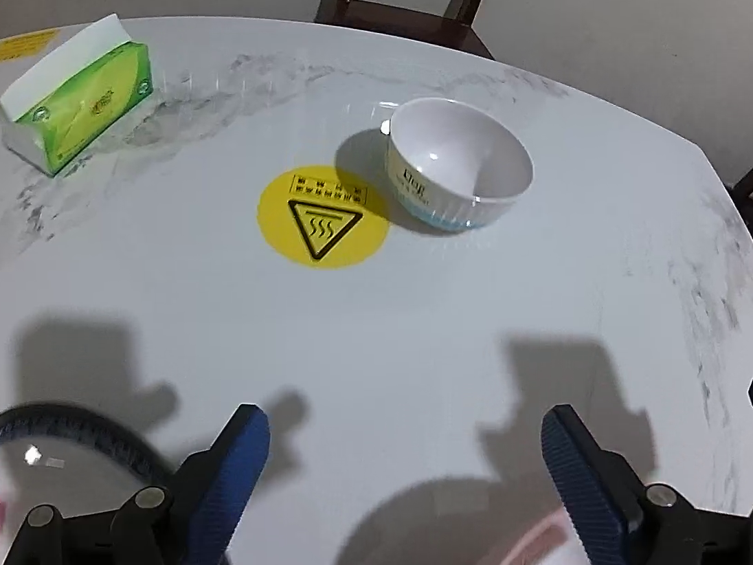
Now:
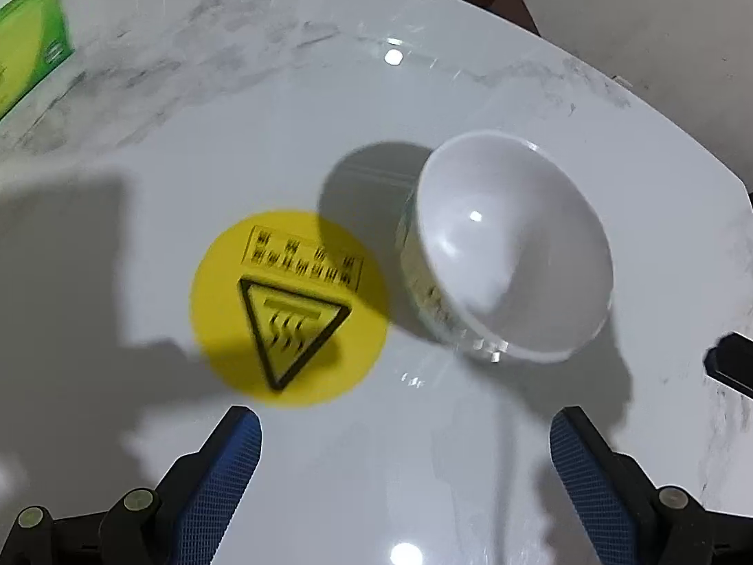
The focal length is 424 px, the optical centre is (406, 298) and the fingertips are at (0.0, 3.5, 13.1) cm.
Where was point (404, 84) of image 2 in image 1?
[384, 96]
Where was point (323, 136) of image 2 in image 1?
[332, 127]
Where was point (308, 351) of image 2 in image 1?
[336, 237]
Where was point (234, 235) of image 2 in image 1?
[282, 180]
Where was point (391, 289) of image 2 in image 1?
[388, 203]
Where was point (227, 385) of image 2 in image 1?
[283, 257]
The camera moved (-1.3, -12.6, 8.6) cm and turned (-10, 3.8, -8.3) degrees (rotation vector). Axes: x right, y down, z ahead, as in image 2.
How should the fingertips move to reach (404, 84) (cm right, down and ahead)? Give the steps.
Same point in image 1: (384, 96)
Lens distortion: too large to triangulate
Estimated depth ~ 26.6 cm
Right of the camera ~ -0.1 cm
Down from the camera ~ -14.7 cm
Offset = (right, down, depth) - fingertips = (-0.1, -14.7, 26.6) - (0.0, 3.5, 13.1) = (-0.1, -18.2, 13.5) cm
Would the fingertips close on that exact spot? no
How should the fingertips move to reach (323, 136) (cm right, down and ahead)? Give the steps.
Same point in image 1: (332, 127)
Lens distortion: too large to triangulate
Estimated depth ~ 22.9 cm
Right of the camera ~ -4.8 cm
Down from the camera ~ -9.3 cm
Offset = (right, down, depth) - fingertips = (-4.8, -9.3, 22.9) - (0.0, 3.5, 13.1) = (-4.8, -12.8, 9.8) cm
Would the fingertips close on that exact spot? no
